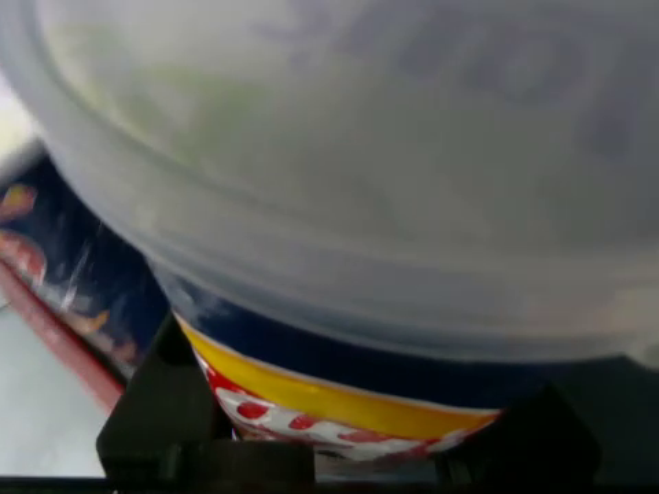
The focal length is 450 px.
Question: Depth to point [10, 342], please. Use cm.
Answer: Approximately 125.7 centimeters.

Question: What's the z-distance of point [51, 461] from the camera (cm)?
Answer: That's 110.4 centimeters.

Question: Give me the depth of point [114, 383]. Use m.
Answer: Maybe 0.291 meters.

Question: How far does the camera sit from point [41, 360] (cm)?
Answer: I'd say 122.3 centimeters.

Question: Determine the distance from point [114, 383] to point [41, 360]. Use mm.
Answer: My estimate is 1181 millimeters.

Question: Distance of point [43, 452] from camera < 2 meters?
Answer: yes

